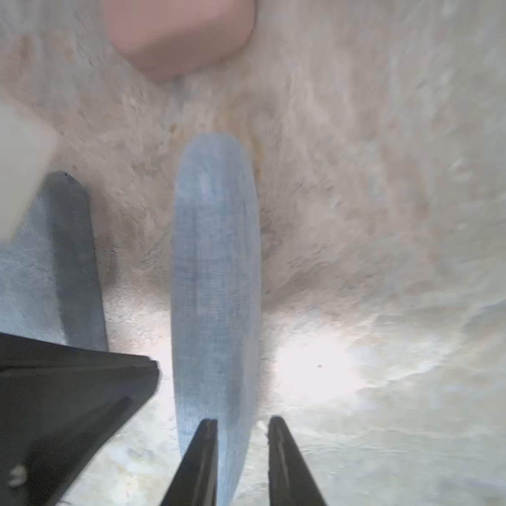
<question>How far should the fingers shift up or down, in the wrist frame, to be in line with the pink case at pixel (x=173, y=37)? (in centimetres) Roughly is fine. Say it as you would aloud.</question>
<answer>twelve centimetres up</answer>
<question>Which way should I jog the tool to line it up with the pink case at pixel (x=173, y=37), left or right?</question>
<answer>left</answer>
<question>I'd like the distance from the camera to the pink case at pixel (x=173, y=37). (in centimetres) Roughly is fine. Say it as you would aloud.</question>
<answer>thirteen centimetres</answer>
